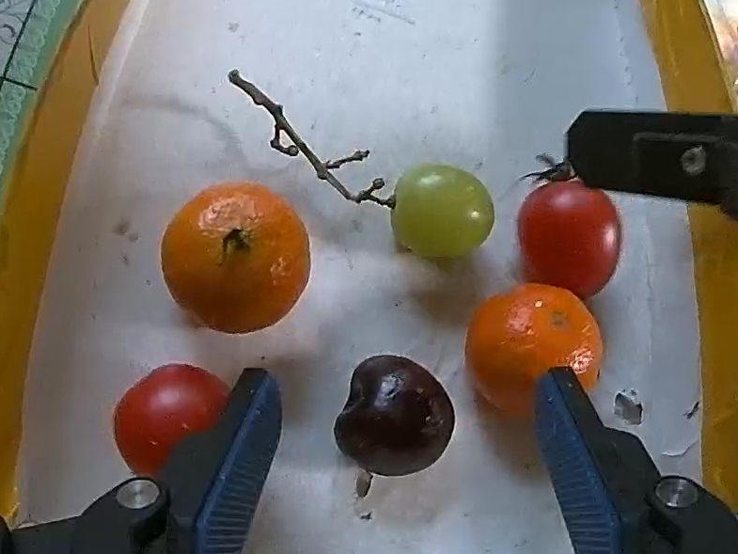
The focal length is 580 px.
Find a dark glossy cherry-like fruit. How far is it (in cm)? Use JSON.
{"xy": [394, 415], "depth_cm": 12.8}
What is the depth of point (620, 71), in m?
0.217
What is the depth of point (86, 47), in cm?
12.5
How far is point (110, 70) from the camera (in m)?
0.149
